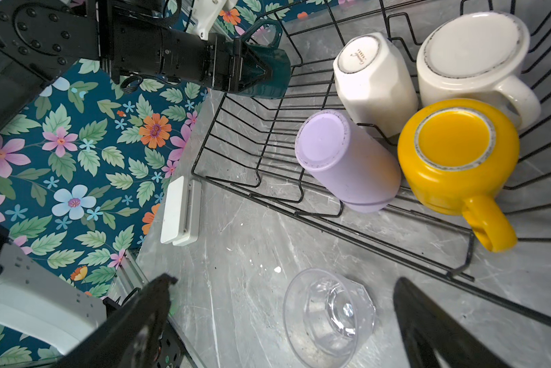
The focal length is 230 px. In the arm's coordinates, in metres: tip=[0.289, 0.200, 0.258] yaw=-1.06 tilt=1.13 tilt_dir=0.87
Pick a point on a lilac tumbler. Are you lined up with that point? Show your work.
Lilac tumbler: at (346, 163)
Spot straight below the gripper: (405, 298)
Gap right in the picture ≈ 0.007 m (measured parallel to the ground, though from here the point appears left of the landing spot)
Gap up in the picture ≈ 0.097 m
Picture right, in the arm's axes = (cos(yaw), sin(yaw)) = (cos(-1.06), sin(-1.06)) = (0.489, -0.872)
Picture up, in the arm's axes = (-sin(yaw), cos(yaw)) = (0.872, 0.489)
Move = gap right · picture right + gap up · picture up = 0.007 · (0.489, -0.872) + 0.097 · (0.872, 0.489) = (0.088, 0.041) m
Target = tip + move = (0.289, 0.200) + (0.088, 0.041) = (0.377, 0.241) m
Length of the move = √(0.088² + 0.041²) = 0.097 m
Lined up (within 0.02 m)? 0.097 ≥ 0.02, so no
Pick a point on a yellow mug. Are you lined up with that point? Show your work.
Yellow mug: at (455, 159)
Spot straight below the gripper: (405, 298)
Gap right in the picture ≈ 0.084 m
Gap up in the picture ≈ 0.082 m
Picture right, in the arm's axes = (cos(yaw), sin(yaw)) = (cos(-1.06), sin(-1.06)) = (0.489, -0.872)
Picture up, in the arm's axes = (-sin(yaw), cos(yaw)) = (0.872, 0.489)
Move = gap right · picture right + gap up · picture up = 0.084 · (0.489, -0.872) + 0.082 · (0.872, 0.489) = (0.113, -0.033) m
Target = tip + move = (0.289, 0.200) + (0.113, -0.033) = (0.402, 0.167) m
Length of the move = √(0.113² + (-0.033)²) = 0.118 m
Lined up (within 0.02 m)? 0.118 ≥ 0.02, so no
